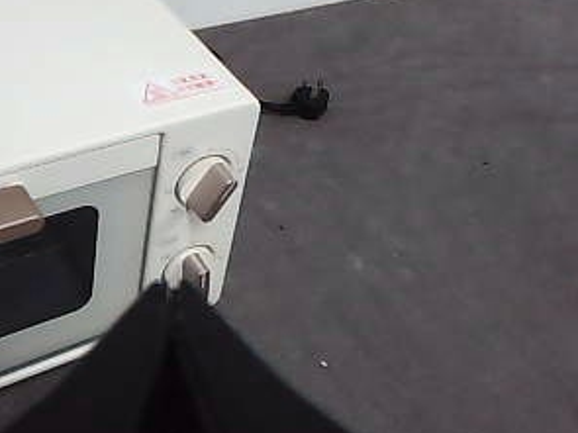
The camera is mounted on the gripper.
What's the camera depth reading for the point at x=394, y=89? It's roughly 89.8 cm from the lens.
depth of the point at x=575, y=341 Its depth is about 69.3 cm.
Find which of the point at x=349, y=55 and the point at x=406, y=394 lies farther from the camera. I'd go with the point at x=349, y=55.
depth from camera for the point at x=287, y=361 About 62.8 cm.
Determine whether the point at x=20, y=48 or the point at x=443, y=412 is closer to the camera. The point at x=20, y=48 is in front.
